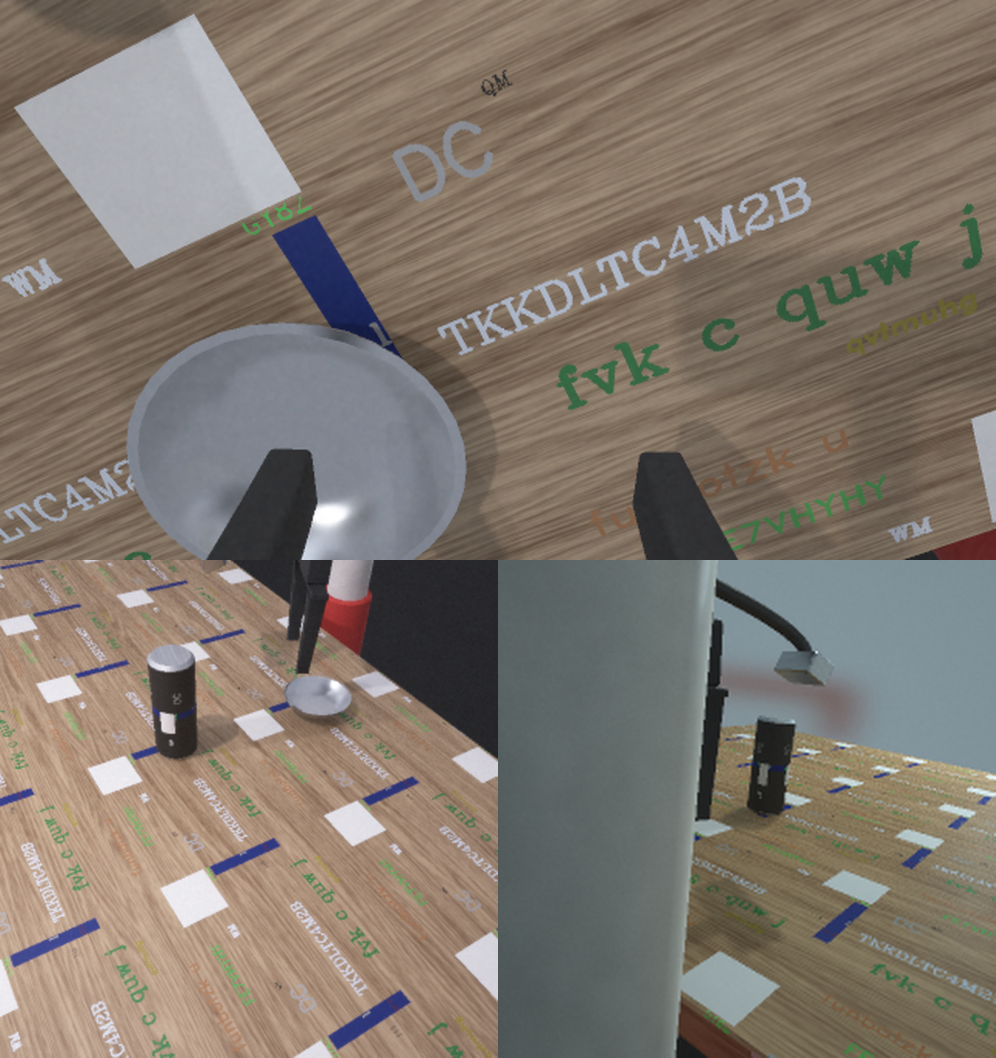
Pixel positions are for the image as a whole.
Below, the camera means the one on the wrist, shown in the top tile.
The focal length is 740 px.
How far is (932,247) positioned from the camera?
8.28 inches

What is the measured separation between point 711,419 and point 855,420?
0.153ft

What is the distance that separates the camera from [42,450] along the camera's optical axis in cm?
22.9

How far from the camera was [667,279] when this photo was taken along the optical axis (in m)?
0.21

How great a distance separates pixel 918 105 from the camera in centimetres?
19.2

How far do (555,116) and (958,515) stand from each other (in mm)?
202

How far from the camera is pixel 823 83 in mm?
189

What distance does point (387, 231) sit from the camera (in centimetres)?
20.2

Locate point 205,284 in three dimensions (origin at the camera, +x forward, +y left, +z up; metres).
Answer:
(0.206, 0.082, -0.001)

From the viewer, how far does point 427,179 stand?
196 mm

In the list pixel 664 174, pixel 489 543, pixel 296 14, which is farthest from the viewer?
pixel 489 543

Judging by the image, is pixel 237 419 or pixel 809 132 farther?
pixel 237 419

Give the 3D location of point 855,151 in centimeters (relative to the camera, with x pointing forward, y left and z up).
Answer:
(19.7, -9.6, 3.4)

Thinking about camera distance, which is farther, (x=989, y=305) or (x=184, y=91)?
(x=989, y=305)

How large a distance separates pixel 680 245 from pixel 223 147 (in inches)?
4.95

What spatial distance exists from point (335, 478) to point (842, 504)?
0.560 feet

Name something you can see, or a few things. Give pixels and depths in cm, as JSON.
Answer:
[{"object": "bowl", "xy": [315, 406], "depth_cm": 22.1}]

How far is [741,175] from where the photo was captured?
0.20 m
